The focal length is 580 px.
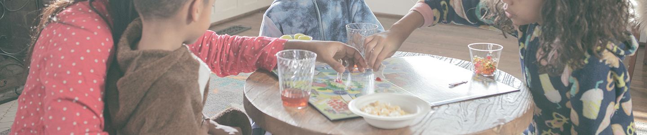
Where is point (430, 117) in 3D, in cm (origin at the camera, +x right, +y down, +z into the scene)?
(22, 10, 119)

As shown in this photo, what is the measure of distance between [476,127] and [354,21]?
1096 mm

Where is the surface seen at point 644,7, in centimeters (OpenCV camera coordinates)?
(162, -30, 291)

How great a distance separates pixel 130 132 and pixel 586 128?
39.1 inches

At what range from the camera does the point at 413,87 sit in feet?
4.68

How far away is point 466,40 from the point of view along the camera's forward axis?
4918 millimetres

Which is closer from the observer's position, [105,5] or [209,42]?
[105,5]

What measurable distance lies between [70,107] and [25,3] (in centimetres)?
274

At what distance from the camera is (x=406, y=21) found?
1693 millimetres

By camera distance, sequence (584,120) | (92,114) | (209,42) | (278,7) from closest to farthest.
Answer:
(92,114) → (584,120) → (209,42) → (278,7)

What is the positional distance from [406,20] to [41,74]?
1011 mm

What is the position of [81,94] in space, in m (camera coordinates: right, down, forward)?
(-0.43, 0.05, 1.03)

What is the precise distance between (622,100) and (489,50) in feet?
1.11

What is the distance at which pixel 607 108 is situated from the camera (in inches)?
51.3

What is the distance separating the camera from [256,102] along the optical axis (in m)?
1.28

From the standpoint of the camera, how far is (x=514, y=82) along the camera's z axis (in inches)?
58.9

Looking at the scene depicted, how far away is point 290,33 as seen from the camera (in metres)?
2.12

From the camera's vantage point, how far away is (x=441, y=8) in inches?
68.7

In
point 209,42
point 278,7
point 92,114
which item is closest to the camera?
point 92,114

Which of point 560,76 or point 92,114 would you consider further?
point 560,76

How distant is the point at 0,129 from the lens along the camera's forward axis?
2623 millimetres

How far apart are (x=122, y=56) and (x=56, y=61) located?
113 millimetres

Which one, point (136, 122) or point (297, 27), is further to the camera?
point (297, 27)
